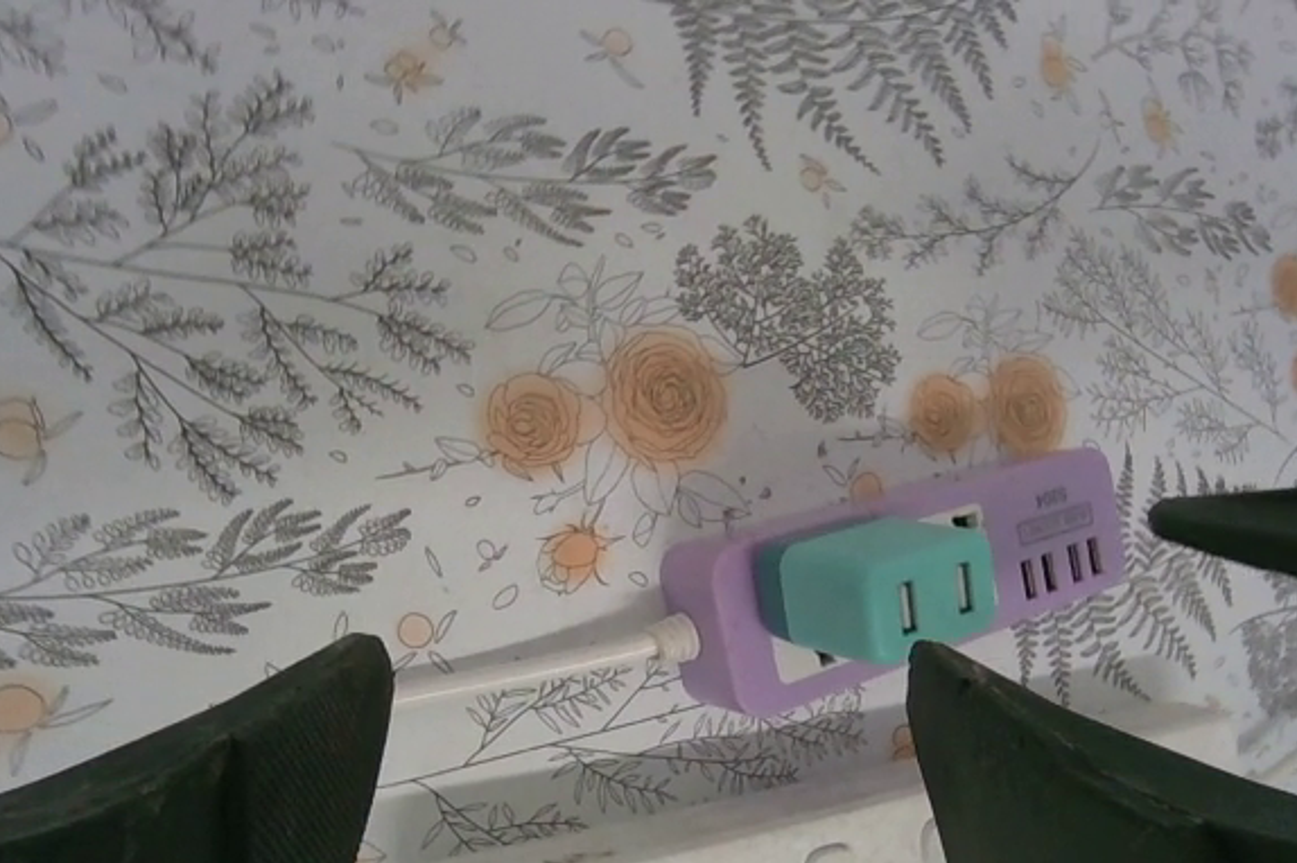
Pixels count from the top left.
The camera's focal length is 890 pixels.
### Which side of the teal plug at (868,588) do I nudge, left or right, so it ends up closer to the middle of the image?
right

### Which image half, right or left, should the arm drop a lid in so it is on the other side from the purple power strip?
left

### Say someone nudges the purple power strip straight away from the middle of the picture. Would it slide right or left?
right

